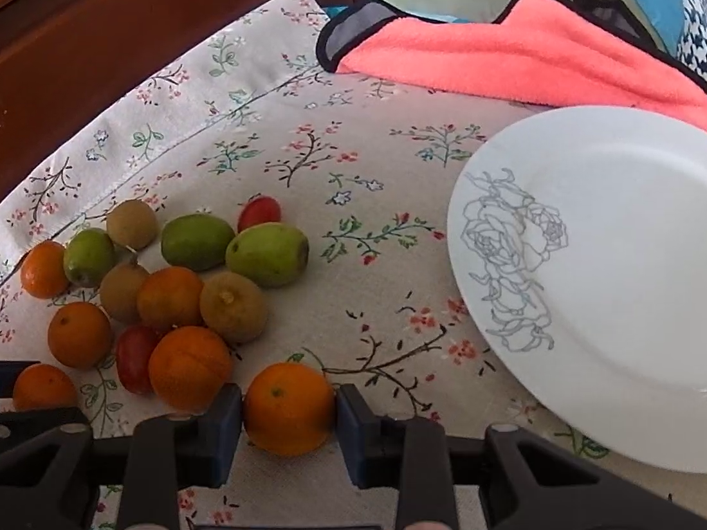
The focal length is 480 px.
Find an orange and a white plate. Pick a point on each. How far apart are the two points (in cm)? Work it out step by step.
Orange: pixel (291, 401), depth: about 13.5 cm
White plate: pixel (623, 253), depth: about 17.3 cm
Offset in the image plane: about 15.4 cm
Depth offset = 17.3 - 13.5 = 3.8 cm
Straight-line distance = sqrt(offset in the image plane^2 + depth offset^2) = sqrt(15.4^2 + 3.8^2) = 15.9 cm
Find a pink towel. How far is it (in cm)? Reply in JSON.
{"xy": [544, 55], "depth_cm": 24.4}
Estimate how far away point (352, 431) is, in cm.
10.9
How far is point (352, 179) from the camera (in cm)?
24.9
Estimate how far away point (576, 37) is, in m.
0.235
